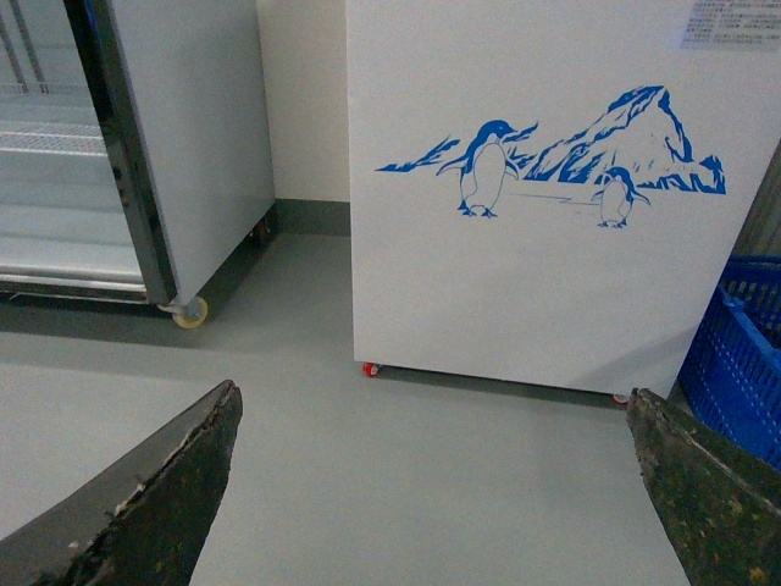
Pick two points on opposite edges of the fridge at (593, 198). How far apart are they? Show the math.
True span ≈ 50.2 cm
Edge pixels: (350, 198), (752, 198)
Span in the image = 752 − 350 = 402 px
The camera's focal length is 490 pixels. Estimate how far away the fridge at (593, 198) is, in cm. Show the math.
Depth = focal length × true span ÷ span in the image = 490 × 50.2 ÷ 402 = 61.2 cm
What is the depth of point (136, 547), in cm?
6.7
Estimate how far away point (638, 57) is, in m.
0.537
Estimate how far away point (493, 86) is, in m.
0.581
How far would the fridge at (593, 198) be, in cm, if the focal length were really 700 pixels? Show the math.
Depth = focal length × true span ÷ span in the image = 700 × 50.2 ÷ 402 = 87.4 cm
